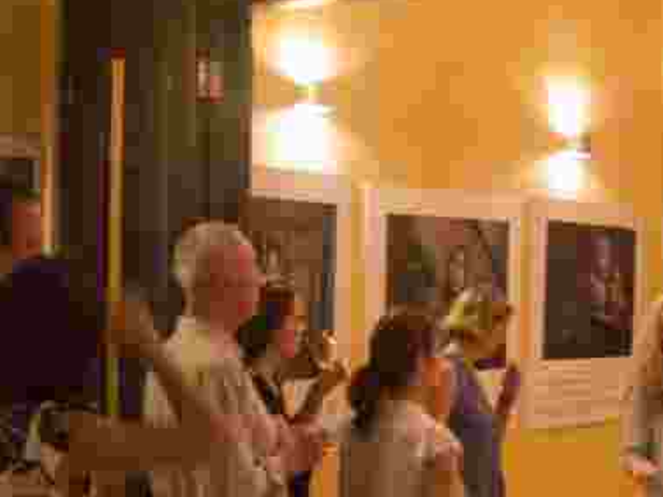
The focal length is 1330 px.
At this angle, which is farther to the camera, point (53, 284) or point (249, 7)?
point (249, 7)

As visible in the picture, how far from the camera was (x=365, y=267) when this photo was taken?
6703 millimetres

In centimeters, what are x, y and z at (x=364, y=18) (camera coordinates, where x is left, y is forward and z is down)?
(-15, 657, -110)

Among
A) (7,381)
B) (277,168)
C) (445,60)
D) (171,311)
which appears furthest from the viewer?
(445,60)

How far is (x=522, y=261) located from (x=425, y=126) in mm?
1188

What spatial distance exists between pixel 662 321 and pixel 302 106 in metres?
1.88

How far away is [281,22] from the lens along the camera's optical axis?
612 centimetres

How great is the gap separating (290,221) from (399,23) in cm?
134

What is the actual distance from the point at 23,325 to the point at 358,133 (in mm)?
3913

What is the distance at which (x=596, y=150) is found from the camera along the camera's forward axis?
27.9ft

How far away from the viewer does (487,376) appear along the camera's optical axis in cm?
727

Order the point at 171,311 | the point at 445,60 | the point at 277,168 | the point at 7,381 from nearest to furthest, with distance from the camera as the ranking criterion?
1. the point at 7,381
2. the point at 171,311
3. the point at 277,168
4. the point at 445,60

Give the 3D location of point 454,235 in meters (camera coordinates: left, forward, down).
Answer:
(-0.66, 7.26, -0.07)

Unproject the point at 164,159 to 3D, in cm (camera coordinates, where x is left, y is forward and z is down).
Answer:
(58, 467, -31)

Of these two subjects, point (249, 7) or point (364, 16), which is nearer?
point (249, 7)

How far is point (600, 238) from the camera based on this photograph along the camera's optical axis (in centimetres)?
846

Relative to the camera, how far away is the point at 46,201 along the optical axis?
5141mm

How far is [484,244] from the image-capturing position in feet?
24.5

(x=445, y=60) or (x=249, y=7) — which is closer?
(x=249, y=7)

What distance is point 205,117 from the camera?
182 inches

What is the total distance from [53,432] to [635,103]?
682cm

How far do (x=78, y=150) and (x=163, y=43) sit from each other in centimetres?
58

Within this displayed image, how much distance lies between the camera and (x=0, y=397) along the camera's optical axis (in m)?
2.84
